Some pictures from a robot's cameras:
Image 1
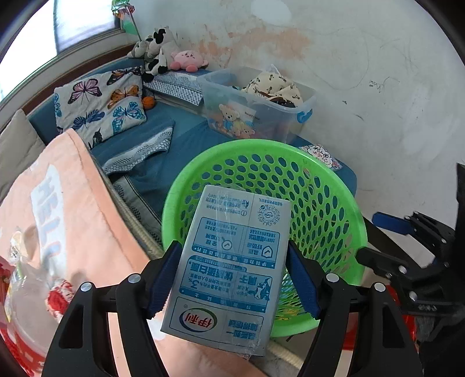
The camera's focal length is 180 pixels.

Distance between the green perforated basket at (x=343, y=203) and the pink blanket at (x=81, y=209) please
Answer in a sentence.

A straight line from the green perforated basket at (x=343, y=203) to the pink blanket at (x=81, y=209) would be 38.7 cm long.

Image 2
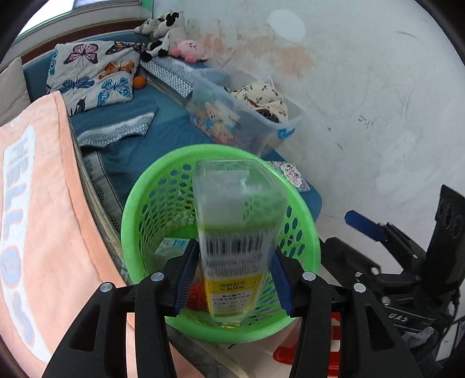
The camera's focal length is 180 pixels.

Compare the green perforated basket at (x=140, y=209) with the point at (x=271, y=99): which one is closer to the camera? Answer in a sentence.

Looking at the green perforated basket at (x=140, y=209) and the point at (x=271, y=99), the camera sits closer to the green perforated basket at (x=140, y=209).

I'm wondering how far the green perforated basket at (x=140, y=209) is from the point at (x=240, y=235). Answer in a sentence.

The real-world distance between the point at (x=240, y=235) and the green perforated basket at (x=140, y=209) is approximately 13.6 cm.

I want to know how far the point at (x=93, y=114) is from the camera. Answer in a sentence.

From the lens, the point at (x=93, y=114) is about 59.5 cm away.

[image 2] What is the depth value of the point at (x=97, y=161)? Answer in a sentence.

The point at (x=97, y=161) has a depth from the camera of 48.2 cm.

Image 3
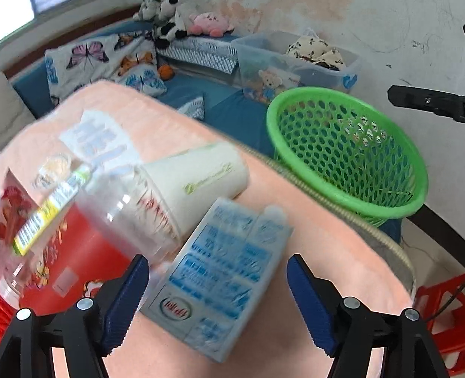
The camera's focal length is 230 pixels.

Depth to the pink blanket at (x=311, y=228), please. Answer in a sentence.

The camera depth at the pink blanket at (x=311, y=228) is 20.5 cm.

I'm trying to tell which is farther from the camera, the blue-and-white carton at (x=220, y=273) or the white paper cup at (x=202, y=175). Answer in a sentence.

Of the blue-and-white carton at (x=220, y=273) and the white paper cup at (x=202, y=175), the one with the larger depth is the white paper cup.

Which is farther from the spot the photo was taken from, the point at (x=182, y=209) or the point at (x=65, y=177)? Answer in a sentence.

Measured from the camera, the farther of the point at (x=182, y=209) and the point at (x=65, y=177) is the point at (x=65, y=177).

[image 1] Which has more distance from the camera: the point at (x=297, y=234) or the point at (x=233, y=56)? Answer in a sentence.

Of the point at (x=233, y=56) and the point at (x=297, y=234), the camera is farther from the point at (x=233, y=56).

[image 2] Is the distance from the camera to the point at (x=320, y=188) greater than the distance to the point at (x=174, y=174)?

Yes.

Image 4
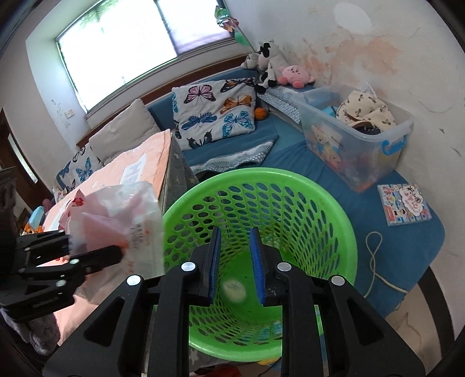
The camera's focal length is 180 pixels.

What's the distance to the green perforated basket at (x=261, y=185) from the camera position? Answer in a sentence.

Relative to the camera, the green perforated basket at (x=261, y=185) sits at a depth of 28.8 cm.

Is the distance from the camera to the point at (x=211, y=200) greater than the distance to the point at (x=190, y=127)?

No.

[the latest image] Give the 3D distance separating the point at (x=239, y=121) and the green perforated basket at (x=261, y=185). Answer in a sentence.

The distance of the point at (x=239, y=121) from the green perforated basket at (x=261, y=185) is about 84.1 cm.

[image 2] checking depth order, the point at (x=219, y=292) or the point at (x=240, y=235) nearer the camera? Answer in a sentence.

In the comparison between the point at (x=219, y=292) and the point at (x=240, y=235), the closer to the camera is the point at (x=240, y=235).

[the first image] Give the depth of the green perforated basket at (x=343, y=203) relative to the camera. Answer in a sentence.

Along the camera's viewing axis, the green perforated basket at (x=343, y=203) is 24.0 cm out.

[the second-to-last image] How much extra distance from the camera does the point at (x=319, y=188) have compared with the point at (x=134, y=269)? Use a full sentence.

The distance from the camera to the point at (x=319, y=188) minus the distance to the point at (x=134, y=269) comes out to 13.5 cm.

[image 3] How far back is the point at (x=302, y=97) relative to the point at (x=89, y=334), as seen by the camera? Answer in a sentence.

The camera's distance to the point at (x=302, y=97) is greater than its distance to the point at (x=89, y=334) by 30.8 cm.

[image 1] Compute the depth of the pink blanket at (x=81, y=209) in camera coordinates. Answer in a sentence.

Looking through the camera, the pink blanket at (x=81, y=209) is about 18.5 cm away.

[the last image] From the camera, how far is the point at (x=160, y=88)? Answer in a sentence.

Measured from the camera, the point at (x=160, y=88) is 128.3 cm away.

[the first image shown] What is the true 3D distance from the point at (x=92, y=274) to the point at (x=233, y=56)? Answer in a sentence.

The point at (x=233, y=56) lies at a distance from the point at (x=92, y=274) of about 100.1 cm.

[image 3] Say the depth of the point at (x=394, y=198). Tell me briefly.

The point at (x=394, y=198) is at a depth of 31.7 cm.

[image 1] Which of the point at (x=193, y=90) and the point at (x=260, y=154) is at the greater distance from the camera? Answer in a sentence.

Seen from the camera, of the point at (x=193, y=90) and the point at (x=260, y=154) the further one is the point at (x=193, y=90).

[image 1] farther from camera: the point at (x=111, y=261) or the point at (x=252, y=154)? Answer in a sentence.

Of the point at (x=111, y=261) and the point at (x=252, y=154), the more distant from the viewpoint is the point at (x=252, y=154).

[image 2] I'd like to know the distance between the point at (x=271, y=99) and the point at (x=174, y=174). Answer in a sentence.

The vector from the point at (x=271, y=99) to the point at (x=174, y=174) has a length of 53.1 cm.

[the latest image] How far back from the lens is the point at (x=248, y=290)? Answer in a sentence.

Looking through the camera, the point at (x=248, y=290) is about 35.3 cm away.

